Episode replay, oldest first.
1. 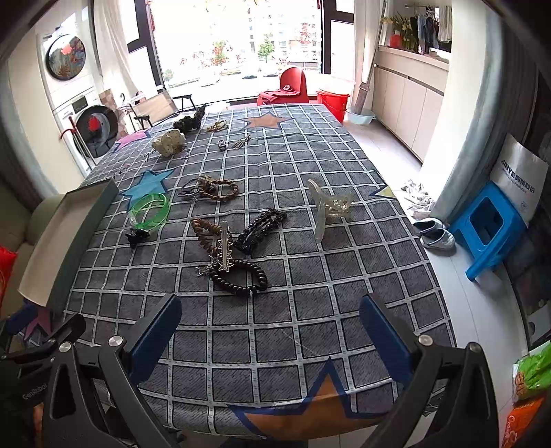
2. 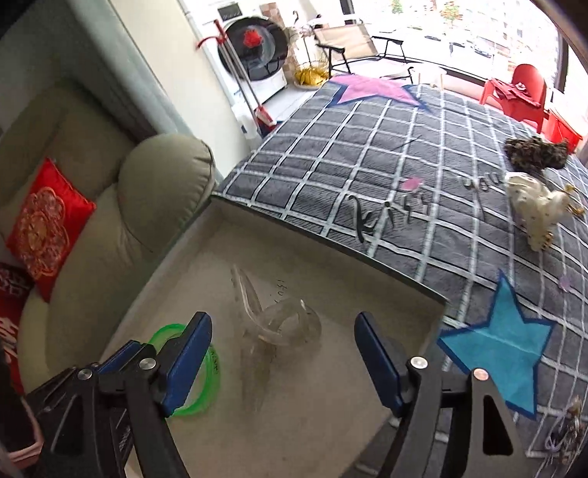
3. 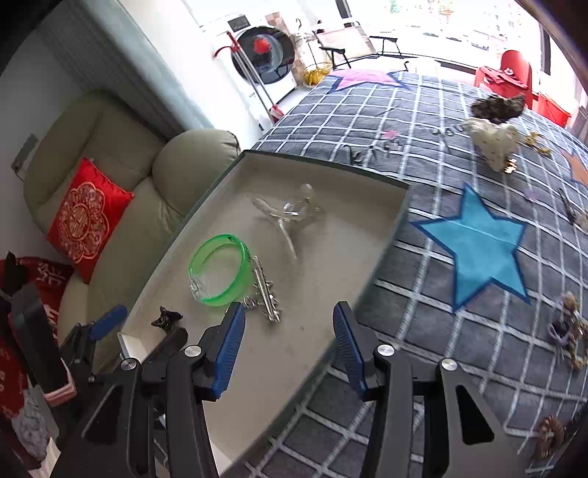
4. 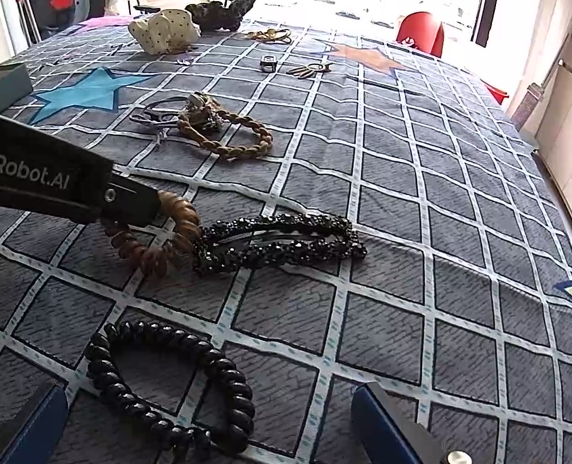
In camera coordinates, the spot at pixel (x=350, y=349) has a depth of 13.0 cm.
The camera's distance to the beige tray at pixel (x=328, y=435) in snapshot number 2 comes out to 11.2 cm.
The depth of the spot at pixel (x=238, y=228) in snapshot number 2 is 20.7 cm.
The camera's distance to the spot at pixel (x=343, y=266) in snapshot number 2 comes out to 15.4 cm.
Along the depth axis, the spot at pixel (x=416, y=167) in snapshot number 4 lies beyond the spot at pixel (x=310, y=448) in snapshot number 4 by 13.0 cm.
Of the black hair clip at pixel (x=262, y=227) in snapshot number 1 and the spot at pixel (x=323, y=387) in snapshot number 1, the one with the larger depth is the black hair clip at pixel (x=262, y=227) in snapshot number 1.
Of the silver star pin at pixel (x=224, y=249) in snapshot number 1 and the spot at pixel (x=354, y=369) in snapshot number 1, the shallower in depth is the spot at pixel (x=354, y=369) in snapshot number 1.
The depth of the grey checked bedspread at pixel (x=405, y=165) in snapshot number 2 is 21.9 cm.
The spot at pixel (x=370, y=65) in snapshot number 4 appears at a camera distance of 39.0 cm.
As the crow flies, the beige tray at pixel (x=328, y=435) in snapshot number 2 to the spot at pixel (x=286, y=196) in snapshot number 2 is 20.5 cm.
